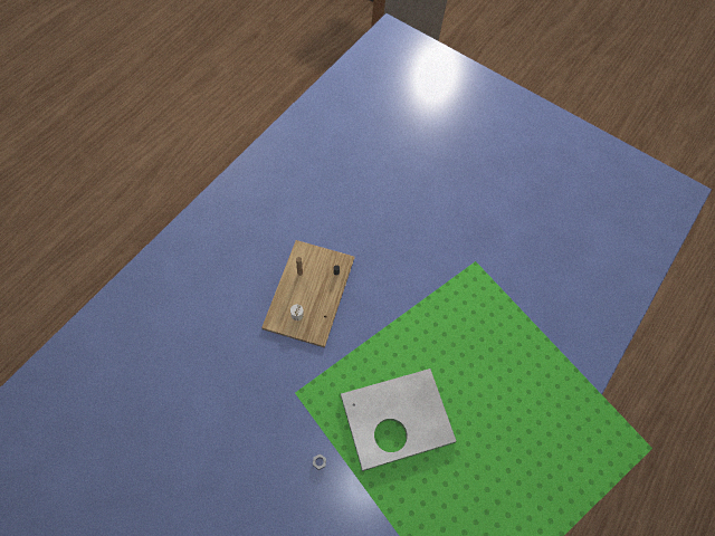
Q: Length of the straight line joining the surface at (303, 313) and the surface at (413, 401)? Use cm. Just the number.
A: 23
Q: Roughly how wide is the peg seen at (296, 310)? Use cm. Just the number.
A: 2
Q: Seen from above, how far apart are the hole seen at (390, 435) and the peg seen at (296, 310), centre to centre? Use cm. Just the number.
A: 25
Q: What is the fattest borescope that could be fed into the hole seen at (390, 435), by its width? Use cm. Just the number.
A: 5
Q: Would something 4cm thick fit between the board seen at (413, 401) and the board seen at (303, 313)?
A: yes
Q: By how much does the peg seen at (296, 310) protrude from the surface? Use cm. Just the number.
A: 2
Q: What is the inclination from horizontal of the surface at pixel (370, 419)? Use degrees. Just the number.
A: 1
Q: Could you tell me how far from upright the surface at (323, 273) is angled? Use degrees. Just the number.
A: 90
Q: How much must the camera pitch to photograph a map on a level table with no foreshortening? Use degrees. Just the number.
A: 26
